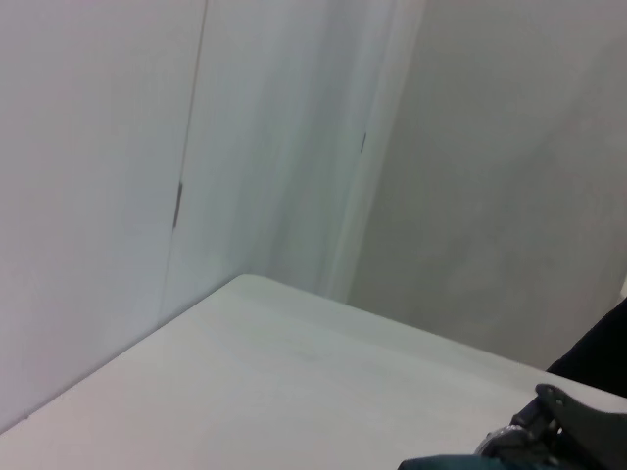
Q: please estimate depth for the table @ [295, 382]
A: 53.8 cm
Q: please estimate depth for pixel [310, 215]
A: 96.0 cm
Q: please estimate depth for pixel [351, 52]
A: 88.0 cm
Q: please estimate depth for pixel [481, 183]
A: 143.6 cm
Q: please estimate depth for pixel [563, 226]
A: 141.8 cm
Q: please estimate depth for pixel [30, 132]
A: 33.4 cm
